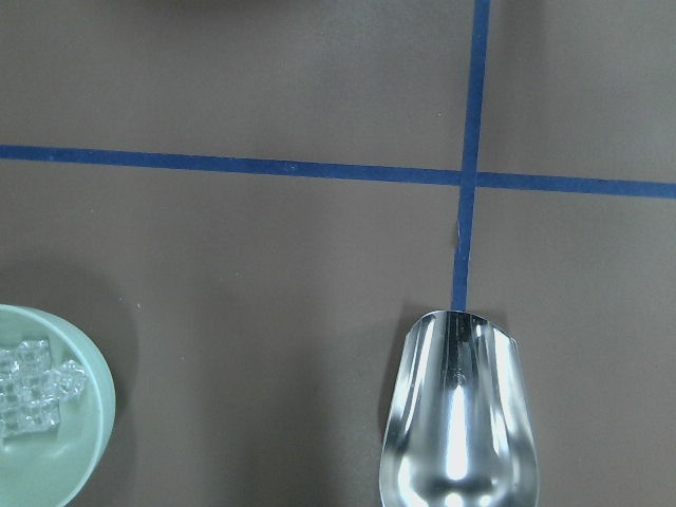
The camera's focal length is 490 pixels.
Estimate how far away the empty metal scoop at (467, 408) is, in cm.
31.5
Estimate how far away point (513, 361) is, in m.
0.318
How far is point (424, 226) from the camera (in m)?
0.331
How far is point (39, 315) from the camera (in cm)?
30.7
